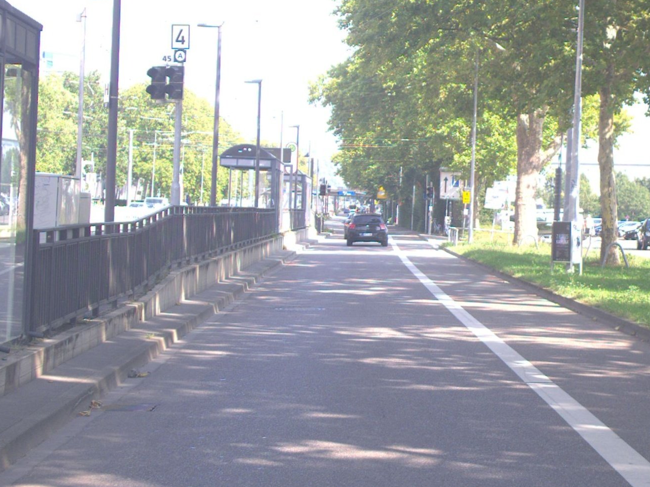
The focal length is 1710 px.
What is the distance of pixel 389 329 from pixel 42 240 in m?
7.37

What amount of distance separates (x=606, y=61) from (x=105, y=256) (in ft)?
98.2

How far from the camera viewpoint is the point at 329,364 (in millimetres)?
15868

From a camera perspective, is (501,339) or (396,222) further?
(396,222)

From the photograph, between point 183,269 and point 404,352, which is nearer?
point 404,352

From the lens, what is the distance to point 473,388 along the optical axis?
13769mm

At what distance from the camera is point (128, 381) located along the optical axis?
14322 millimetres

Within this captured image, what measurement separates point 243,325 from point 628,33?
25.7 metres

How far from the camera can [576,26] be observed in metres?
40.7

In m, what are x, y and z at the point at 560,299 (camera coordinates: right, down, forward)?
(3.87, 0.92, 27.95)

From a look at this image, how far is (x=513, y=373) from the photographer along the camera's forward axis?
15.2m

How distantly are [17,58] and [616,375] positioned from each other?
6.11 m

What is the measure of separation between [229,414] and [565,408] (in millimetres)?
2486

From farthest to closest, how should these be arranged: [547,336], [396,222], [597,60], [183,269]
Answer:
[396,222] > [597,60] > [183,269] > [547,336]

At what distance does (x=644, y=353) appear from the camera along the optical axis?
17540mm

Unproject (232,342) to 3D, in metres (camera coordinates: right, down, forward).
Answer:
(-1.00, 1.06, 18.46)

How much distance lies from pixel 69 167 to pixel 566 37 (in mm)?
25776

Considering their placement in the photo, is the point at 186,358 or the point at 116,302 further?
the point at 116,302

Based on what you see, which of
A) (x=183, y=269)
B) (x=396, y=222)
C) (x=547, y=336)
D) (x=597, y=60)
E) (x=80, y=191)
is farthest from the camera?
(x=396, y=222)

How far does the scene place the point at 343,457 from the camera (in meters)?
10.0

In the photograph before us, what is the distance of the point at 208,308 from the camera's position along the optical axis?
22132mm

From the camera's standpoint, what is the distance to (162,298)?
2074cm

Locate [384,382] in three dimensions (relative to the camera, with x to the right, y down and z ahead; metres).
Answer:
(0.50, 1.16, 14.45)
